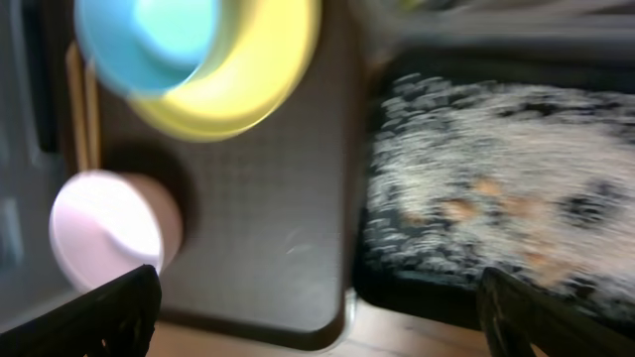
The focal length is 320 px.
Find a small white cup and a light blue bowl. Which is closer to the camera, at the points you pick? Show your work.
Small white cup: pixel (115, 223), depth ≈ 33.6 cm
Light blue bowl: pixel (149, 39), depth ≈ 28.4 cm
Compare the depths: 28.4 < 33.6
Closer: light blue bowl
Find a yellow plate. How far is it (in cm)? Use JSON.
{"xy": [216, 105], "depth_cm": 28.4}
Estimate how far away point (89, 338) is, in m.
0.068
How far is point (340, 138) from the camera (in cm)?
26.5
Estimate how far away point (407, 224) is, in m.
0.265
